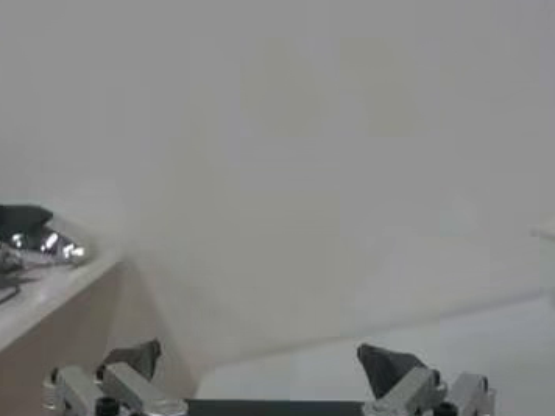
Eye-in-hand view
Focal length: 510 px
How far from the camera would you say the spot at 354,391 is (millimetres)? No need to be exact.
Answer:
Looks like 582 millimeters.
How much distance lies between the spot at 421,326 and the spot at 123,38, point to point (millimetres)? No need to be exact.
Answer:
The distance is about 553 millimeters.
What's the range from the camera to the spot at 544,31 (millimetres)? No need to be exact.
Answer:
It's about 647 millimeters away.
